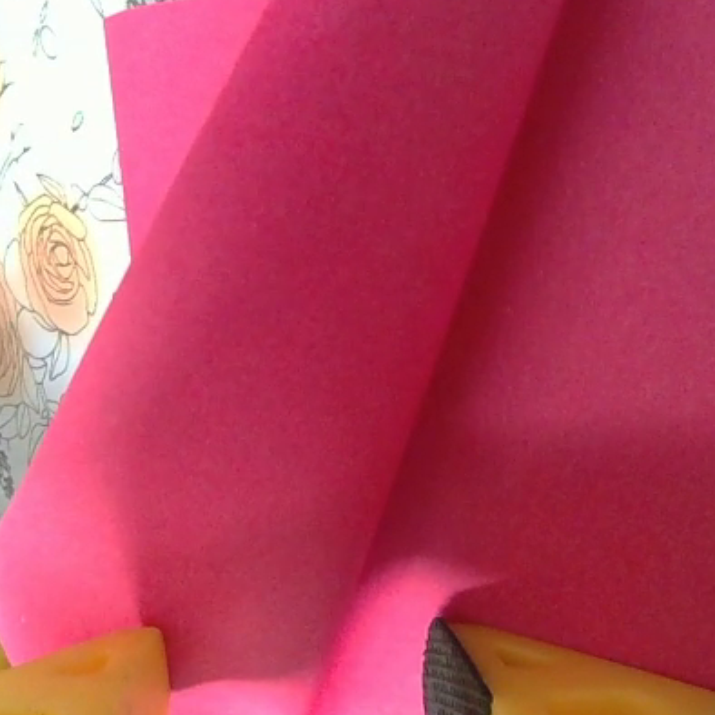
Left/right offset of the paper at (636, 445) with respect to the end effector? -> Right: 0.032 m.
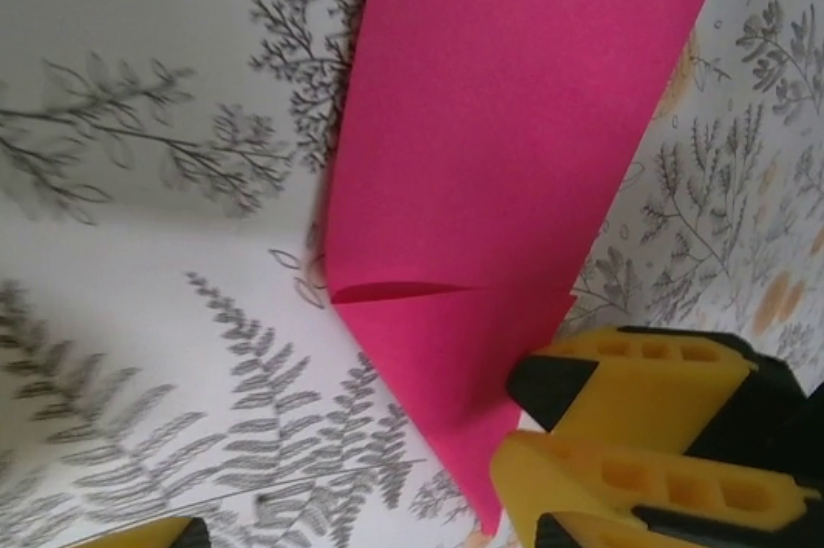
Left/right offset of the pink paper sheet at (512, 71) with respect to the end effector? -> Right: 0.030 m.
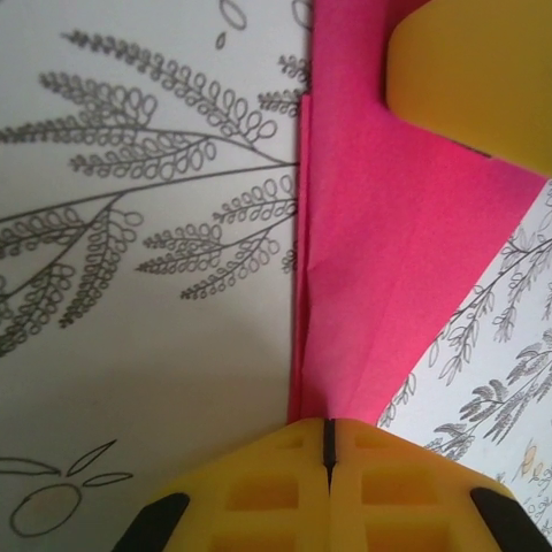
Left/right offset of the pink paper sheet at (406, 213) with respect to the end effector? -> Right: 0.016 m.
